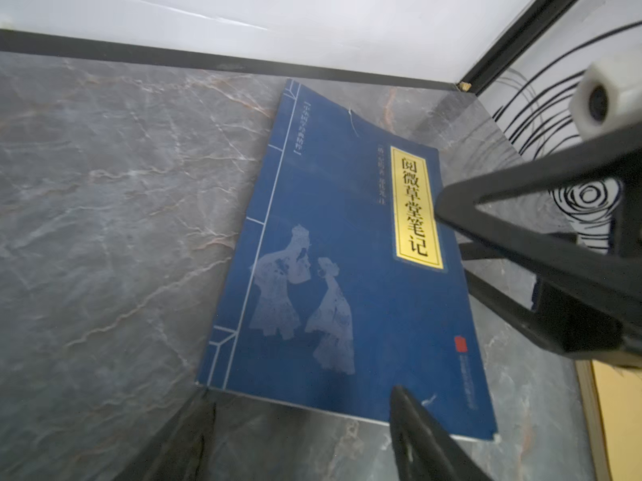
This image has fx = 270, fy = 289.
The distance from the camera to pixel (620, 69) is 14.6 cm.
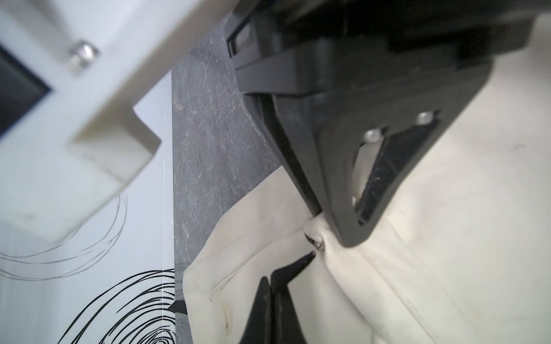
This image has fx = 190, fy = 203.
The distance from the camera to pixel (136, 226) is 42.3 cm.
